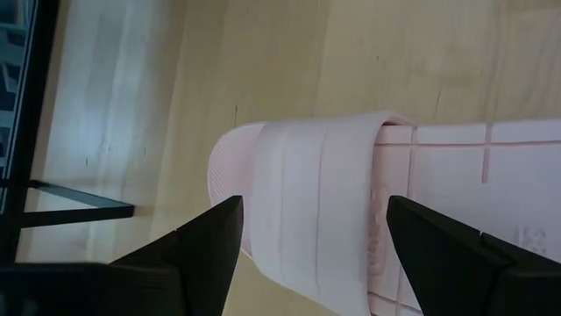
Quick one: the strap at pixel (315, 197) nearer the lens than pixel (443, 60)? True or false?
True.
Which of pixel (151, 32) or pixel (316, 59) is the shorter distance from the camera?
It's pixel (316, 59).
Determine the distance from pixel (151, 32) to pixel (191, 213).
My estimate is 188 mm.
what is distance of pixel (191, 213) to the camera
About 236 mm.
